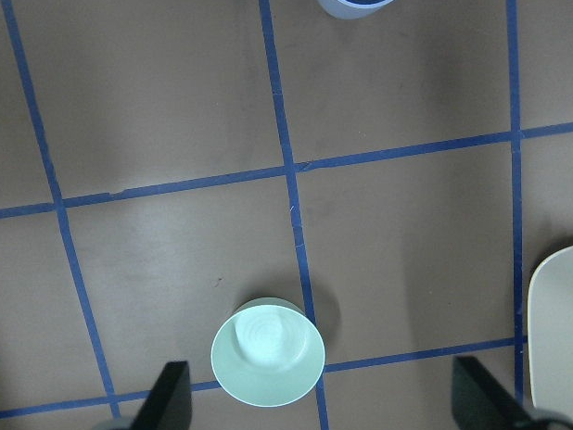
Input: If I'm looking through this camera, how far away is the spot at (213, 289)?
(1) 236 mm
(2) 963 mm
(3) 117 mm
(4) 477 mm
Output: (4) 477 mm
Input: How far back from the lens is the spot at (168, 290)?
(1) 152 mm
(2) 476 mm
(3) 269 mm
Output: (2) 476 mm
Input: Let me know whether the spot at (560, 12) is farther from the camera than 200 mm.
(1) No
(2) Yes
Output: (2) Yes
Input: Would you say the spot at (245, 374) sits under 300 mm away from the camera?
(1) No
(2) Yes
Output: (1) No
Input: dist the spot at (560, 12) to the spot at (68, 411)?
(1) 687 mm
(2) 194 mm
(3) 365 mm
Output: (1) 687 mm
